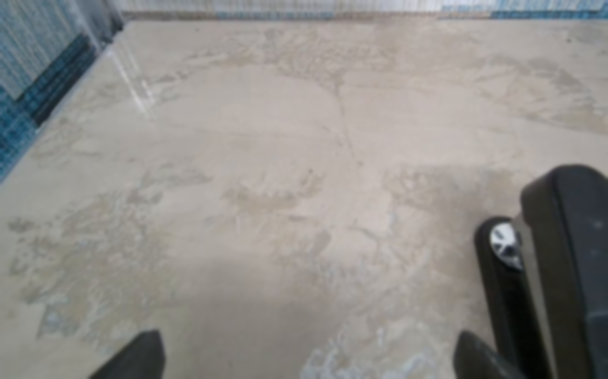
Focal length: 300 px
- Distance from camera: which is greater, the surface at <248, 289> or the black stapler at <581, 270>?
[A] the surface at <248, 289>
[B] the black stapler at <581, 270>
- [A] the surface at <248, 289>
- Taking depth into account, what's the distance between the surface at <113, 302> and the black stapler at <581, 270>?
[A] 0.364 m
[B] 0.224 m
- [B] 0.224 m
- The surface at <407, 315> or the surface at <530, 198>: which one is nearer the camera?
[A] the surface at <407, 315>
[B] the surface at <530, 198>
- [B] the surface at <530, 198>
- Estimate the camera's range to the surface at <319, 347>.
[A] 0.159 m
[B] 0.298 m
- [A] 0.159 m
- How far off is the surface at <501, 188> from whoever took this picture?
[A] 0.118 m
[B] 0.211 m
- [B] 0.211 m
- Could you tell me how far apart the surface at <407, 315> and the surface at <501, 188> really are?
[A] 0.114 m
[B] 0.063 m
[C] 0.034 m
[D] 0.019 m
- [A] 0.114 m
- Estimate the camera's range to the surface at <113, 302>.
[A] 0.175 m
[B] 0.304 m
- [A] 0.175 m
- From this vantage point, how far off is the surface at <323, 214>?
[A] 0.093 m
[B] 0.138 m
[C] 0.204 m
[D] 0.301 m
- [C] 0.204 m
